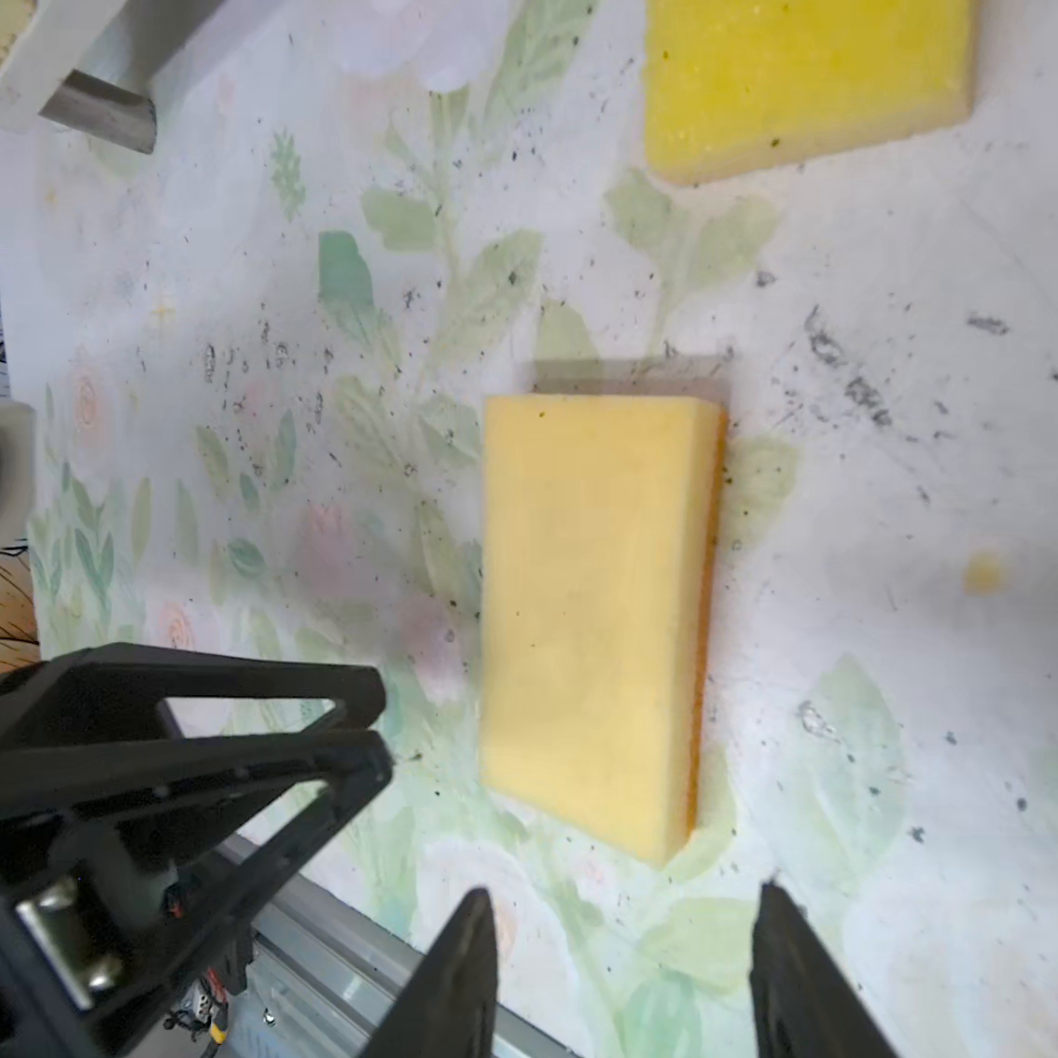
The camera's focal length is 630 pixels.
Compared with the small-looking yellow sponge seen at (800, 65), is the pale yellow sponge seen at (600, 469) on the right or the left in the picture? Left.
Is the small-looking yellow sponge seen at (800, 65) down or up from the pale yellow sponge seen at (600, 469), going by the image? Up.
